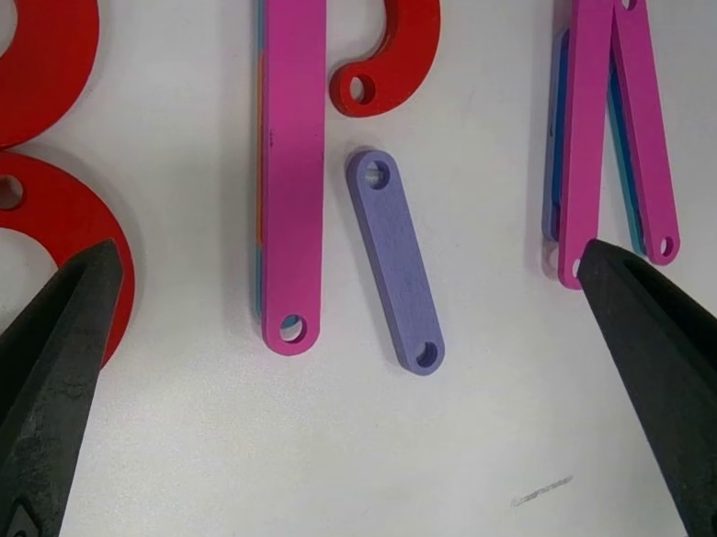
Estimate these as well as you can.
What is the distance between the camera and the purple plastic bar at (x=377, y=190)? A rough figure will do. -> roughly 21 centimeters
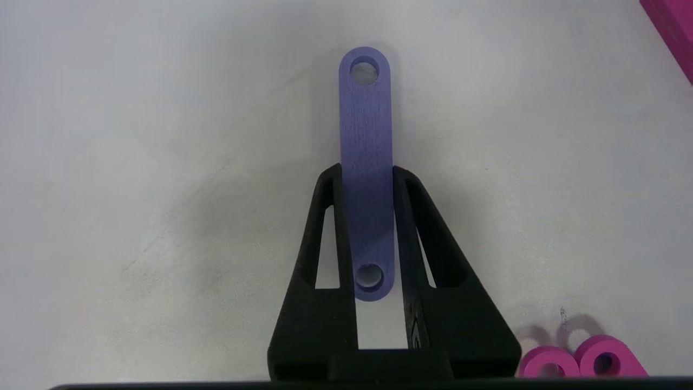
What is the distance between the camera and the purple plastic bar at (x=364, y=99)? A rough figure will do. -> roughly 12 centimeters
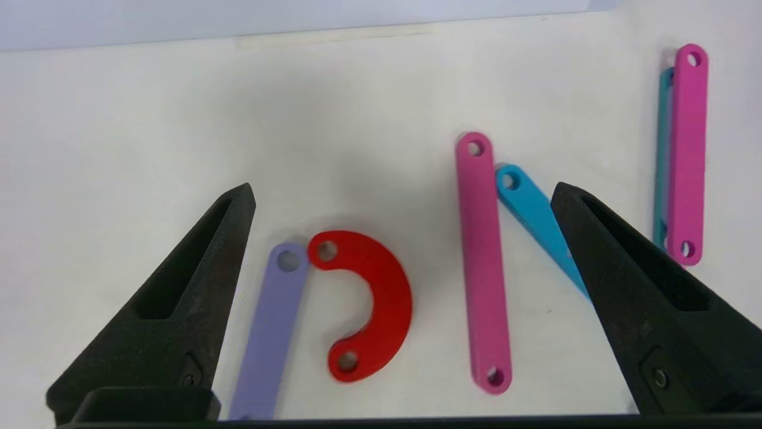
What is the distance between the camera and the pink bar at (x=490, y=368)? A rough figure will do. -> roughly 18 centimeters
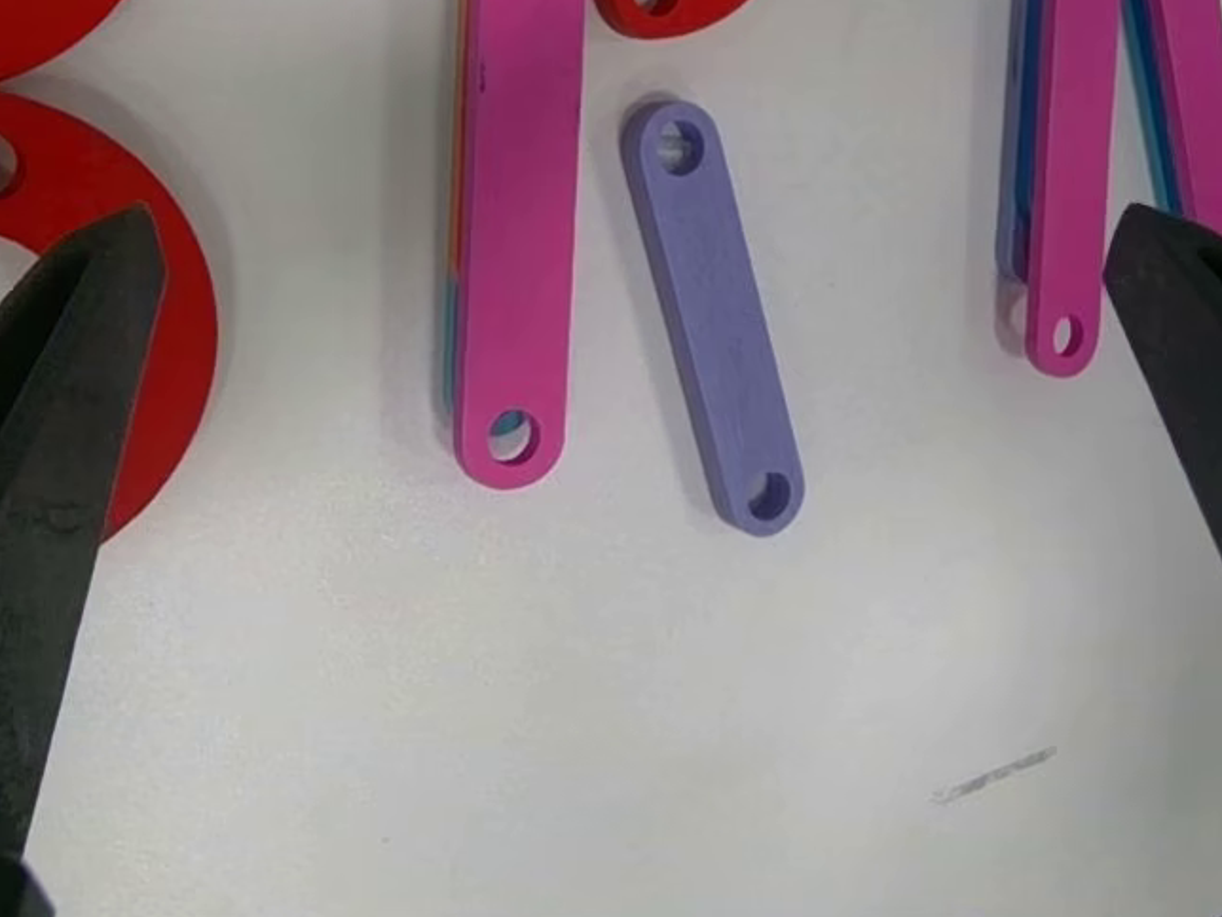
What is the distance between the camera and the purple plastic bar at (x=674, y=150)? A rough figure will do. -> roughly 23 centimeters
